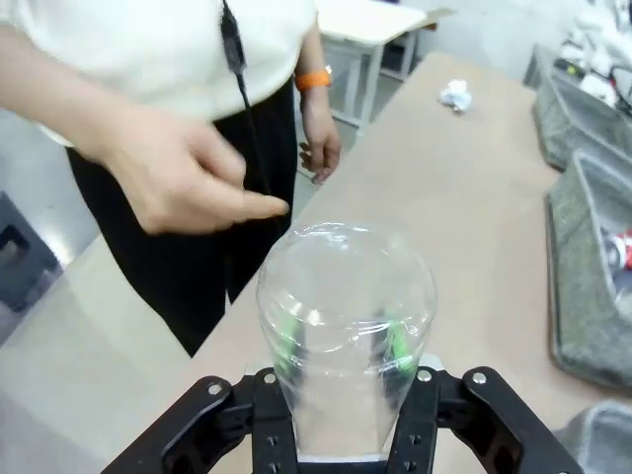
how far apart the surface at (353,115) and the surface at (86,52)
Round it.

207 cm.

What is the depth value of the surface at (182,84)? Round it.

30 cm.

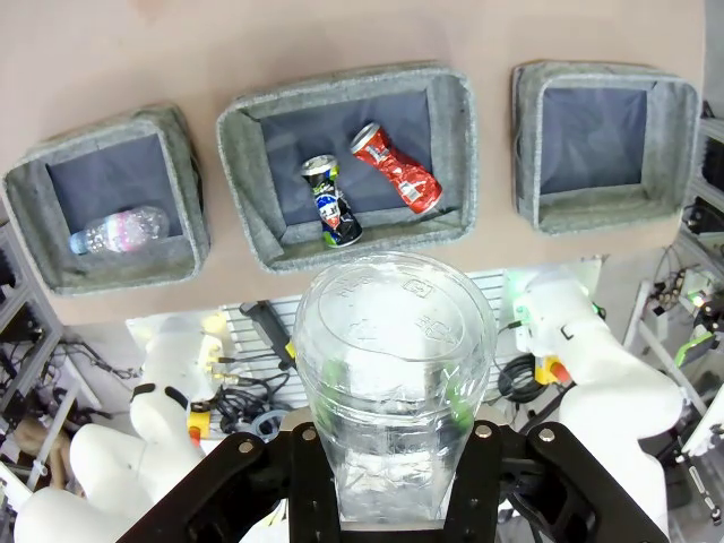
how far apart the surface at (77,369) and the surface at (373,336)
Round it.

247 cm.

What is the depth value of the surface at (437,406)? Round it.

9 cm.

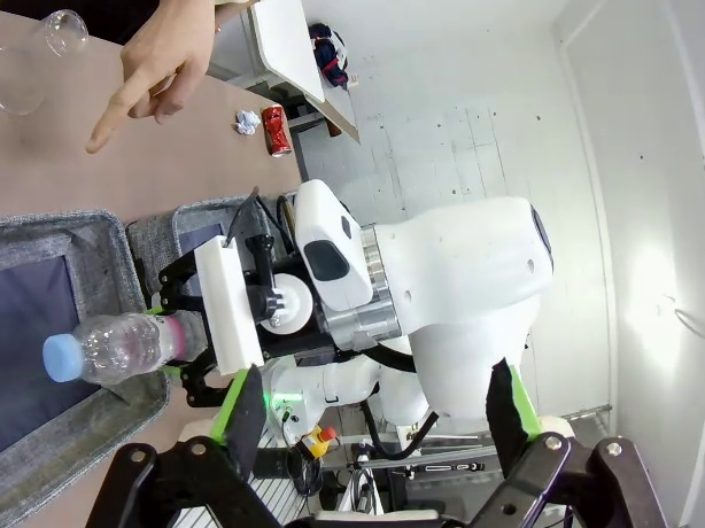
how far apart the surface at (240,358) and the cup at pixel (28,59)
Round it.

45 cm.

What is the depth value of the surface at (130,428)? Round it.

35 cm.

